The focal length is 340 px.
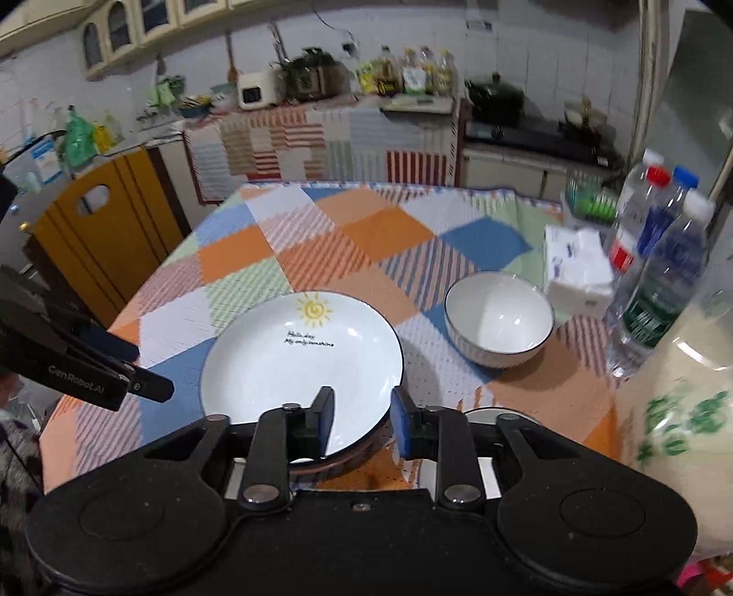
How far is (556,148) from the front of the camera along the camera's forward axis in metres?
1.100

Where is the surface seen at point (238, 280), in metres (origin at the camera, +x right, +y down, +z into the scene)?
(-0.189, -0.061, 0.506)

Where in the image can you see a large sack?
(677, 412)

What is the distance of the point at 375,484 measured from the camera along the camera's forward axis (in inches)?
11.17

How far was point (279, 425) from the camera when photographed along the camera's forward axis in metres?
0.086

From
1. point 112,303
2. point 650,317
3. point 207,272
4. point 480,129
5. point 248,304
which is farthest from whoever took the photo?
point 480,129

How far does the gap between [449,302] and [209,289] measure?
36.2 centimetres

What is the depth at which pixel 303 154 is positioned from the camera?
1.395 m

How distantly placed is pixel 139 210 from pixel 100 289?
0.695 feet

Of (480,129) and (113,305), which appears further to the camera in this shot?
(480,129)

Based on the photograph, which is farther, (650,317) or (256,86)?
(256,86)

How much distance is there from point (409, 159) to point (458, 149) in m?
0.206

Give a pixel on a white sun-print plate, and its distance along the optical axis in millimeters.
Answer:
(302,358), 361 millimeters

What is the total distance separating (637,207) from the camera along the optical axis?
309 millimetres

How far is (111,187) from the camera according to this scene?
58.4cm

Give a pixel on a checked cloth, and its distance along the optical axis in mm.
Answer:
(347, 239), 552 mm

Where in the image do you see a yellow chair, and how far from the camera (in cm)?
[101,229], 58.2 cm

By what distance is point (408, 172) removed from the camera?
1.339 meters

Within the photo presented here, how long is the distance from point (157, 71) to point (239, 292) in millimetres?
2232

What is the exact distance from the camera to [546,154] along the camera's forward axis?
1.136 m

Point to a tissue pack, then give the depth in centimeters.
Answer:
[577, 271], 37.5 centimeters

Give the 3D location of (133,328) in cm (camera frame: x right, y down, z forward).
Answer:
(-35.7, 1.4, 45.5)
